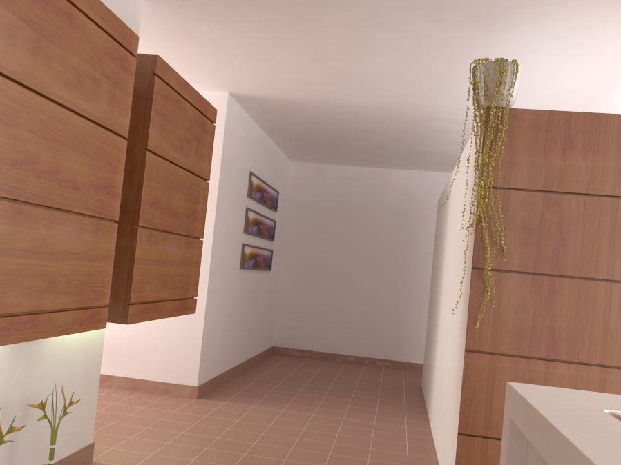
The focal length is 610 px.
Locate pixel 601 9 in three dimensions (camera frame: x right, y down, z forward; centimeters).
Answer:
(140, -107, 297)

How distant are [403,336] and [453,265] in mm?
3765

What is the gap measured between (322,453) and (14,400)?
1906mm

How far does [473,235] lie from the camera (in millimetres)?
3050

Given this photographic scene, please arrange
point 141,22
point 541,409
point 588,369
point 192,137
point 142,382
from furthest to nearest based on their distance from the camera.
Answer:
point 142,382, point 141,22, point 192,137, point 588,369, point 541,409

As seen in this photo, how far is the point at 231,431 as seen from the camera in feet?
13.2

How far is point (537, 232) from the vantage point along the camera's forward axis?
9.68 feet

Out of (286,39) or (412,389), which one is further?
(412,389)

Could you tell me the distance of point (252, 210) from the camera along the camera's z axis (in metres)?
6.11

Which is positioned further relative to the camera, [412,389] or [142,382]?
[412,389]

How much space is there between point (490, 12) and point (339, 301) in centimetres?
509

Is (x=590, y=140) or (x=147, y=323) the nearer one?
(x=590, y=140)

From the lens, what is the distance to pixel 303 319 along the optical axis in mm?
7815

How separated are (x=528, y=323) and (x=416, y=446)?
1.60 metres

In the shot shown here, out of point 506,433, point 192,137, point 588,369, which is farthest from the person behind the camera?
point 192,137

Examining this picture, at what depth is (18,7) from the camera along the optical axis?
1.76m

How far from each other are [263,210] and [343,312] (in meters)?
1.90

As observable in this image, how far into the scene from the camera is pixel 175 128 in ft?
9.85

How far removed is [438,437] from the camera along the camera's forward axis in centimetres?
392

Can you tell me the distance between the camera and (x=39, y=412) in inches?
106

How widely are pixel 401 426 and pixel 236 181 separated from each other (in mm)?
2515

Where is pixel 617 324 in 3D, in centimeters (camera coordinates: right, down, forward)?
(144, 43, 287)

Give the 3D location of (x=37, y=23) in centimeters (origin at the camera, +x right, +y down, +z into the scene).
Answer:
(-82, -63, 185)
